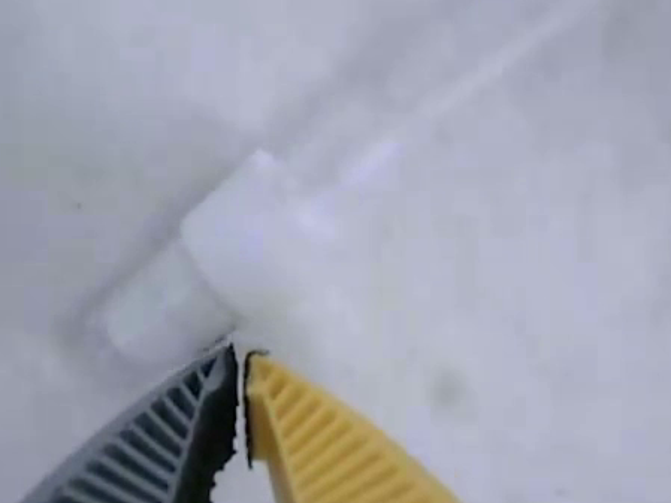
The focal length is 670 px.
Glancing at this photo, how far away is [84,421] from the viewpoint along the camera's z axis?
0.15 m

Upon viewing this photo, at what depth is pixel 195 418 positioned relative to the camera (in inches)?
4.15

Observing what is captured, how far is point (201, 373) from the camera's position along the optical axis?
117mm

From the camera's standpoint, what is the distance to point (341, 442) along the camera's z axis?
0.10 metres

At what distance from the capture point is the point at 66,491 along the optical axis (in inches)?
3.48

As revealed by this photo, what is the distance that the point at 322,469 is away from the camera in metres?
0.10

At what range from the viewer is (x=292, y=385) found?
11.7 cm

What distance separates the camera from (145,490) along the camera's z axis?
9.0cm

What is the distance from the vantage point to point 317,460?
10.2 cm
